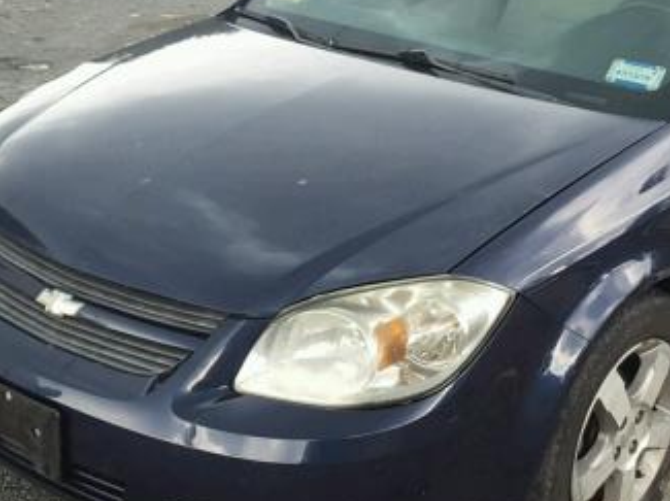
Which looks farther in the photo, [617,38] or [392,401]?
[617,38]

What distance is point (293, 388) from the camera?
2.61m

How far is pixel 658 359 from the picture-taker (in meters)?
3.15

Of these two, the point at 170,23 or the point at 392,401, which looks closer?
the point at 392,401

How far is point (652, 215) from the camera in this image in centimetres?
300

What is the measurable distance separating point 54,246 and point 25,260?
3.9 inches

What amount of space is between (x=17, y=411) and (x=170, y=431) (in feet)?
1.30

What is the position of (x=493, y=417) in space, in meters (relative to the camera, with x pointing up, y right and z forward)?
(-0.35, 0.33, 2.70)

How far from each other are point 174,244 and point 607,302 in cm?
95

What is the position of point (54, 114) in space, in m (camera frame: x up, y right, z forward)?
(0.35, -0.71, 3.42)

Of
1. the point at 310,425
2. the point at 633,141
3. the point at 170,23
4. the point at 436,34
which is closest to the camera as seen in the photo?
the point at 310,425

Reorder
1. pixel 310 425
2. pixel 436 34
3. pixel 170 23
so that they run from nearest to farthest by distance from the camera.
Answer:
1. pixel 310 425
2. pixel 436 34
3. pixel 170 23

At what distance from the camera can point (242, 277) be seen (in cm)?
270

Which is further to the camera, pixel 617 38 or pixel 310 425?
pixel 617 38

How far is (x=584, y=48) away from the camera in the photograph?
349 cm

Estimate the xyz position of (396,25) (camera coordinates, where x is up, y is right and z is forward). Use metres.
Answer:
(0.65, 0.18, 3.77)

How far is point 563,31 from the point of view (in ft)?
11.7

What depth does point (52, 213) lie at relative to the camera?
298cm

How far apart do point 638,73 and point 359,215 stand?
99 cm

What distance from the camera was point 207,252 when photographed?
9.06ft

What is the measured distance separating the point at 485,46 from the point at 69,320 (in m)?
1.43

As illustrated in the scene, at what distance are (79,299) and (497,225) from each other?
0.89 meters

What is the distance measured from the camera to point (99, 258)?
2815 millimetres
